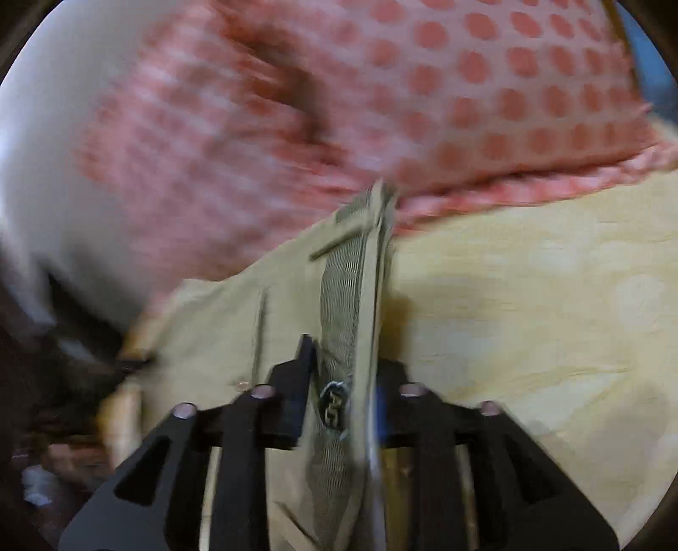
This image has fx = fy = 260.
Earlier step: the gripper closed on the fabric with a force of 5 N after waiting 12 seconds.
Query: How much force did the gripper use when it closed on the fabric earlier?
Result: It closed with a force of 5 N.
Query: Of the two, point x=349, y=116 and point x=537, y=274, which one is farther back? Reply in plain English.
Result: My answer is point x=349, y=116.
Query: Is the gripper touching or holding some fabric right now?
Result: Yes, it is.
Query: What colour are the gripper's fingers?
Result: Black or very dark grey.
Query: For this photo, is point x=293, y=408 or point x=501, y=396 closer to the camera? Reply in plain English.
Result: Point x=293, y=408, by the look of it.
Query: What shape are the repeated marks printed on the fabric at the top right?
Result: They are round dots.
